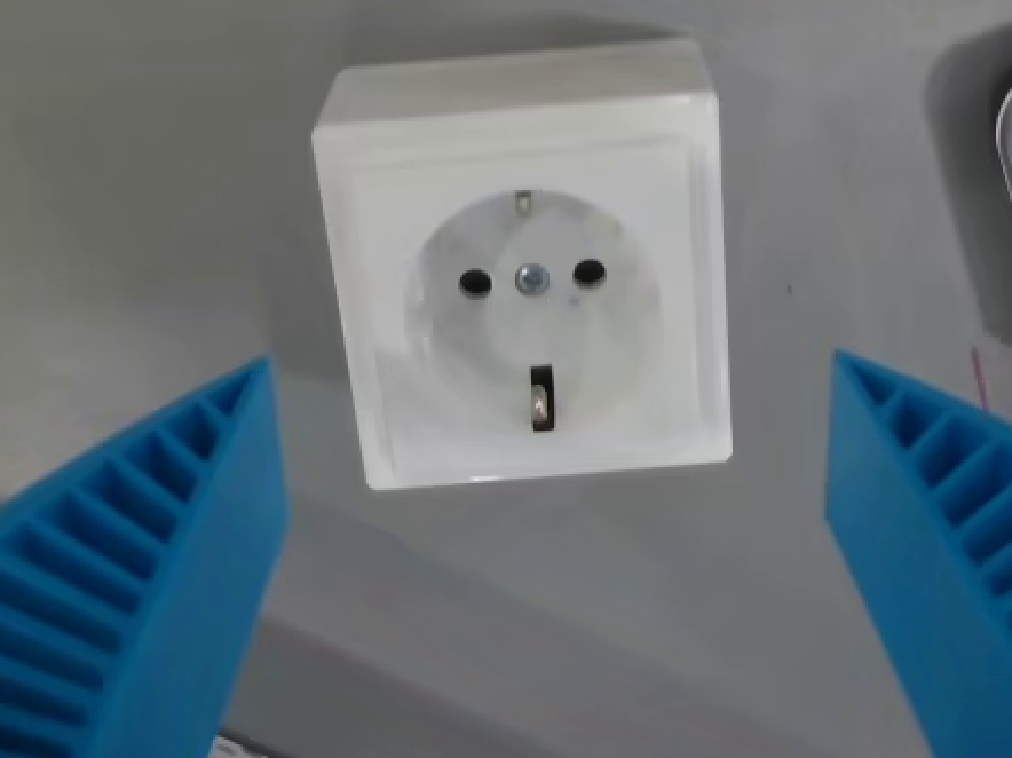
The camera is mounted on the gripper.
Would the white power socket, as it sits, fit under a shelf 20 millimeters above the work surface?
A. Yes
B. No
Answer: B. No
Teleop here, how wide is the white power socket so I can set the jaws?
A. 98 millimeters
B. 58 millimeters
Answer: B. 58 millimeters
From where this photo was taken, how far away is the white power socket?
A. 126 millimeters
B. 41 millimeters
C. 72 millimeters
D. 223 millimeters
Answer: D. 223 millimeters
